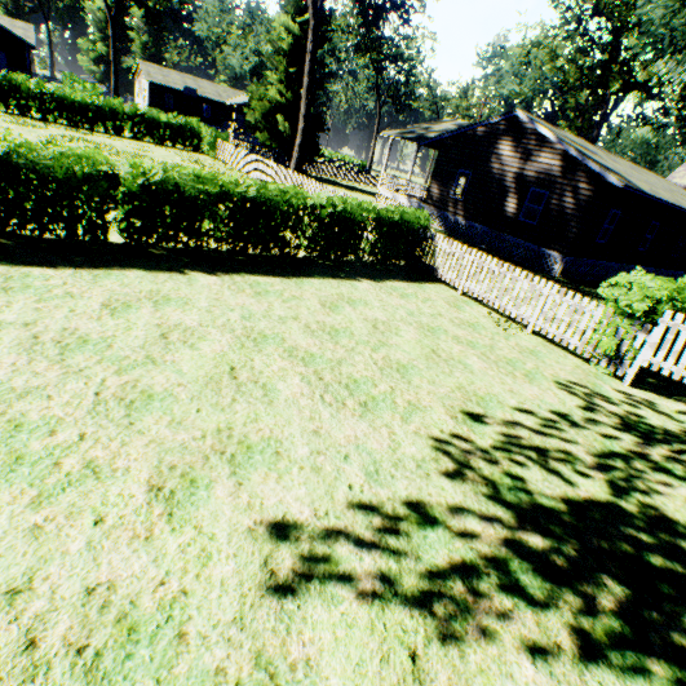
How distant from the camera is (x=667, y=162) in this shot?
73325 millimetres

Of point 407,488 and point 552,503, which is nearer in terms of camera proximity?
point 407,488

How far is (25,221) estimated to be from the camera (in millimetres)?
7741

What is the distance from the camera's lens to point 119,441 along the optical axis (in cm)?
422

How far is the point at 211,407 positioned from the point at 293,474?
1.39m

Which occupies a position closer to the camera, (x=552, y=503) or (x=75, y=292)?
(x=552, y=503)

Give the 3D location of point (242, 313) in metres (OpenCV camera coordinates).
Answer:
(-1.82, -0.55, 7.59)

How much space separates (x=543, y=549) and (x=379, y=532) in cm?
174

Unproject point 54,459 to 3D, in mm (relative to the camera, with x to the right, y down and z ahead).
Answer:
(-2605, 1050, 3862)

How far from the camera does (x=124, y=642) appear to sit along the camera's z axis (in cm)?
273

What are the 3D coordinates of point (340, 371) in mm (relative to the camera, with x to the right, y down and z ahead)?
(-29, 439, 6498)

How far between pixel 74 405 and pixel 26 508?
137cm

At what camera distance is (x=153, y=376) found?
5293 mm

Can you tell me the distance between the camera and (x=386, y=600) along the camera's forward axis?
335 centimetres

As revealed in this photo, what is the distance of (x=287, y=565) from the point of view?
3434 mm

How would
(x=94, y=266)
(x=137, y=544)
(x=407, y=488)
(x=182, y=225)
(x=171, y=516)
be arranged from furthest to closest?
(x=182, y=225)
(x=94, y=266)
(x=407, y=488)
(x=171, y=516)
(x=137, y=544)

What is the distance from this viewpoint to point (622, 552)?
14.4ft

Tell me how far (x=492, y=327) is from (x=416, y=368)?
4.04 metres

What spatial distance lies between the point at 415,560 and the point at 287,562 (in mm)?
1155

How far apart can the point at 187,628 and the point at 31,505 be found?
166 cm

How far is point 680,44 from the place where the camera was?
18153 mm

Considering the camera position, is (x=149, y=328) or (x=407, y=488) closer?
(x=407, y=488)

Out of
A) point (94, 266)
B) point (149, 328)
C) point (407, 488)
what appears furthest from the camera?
point (94, 266)
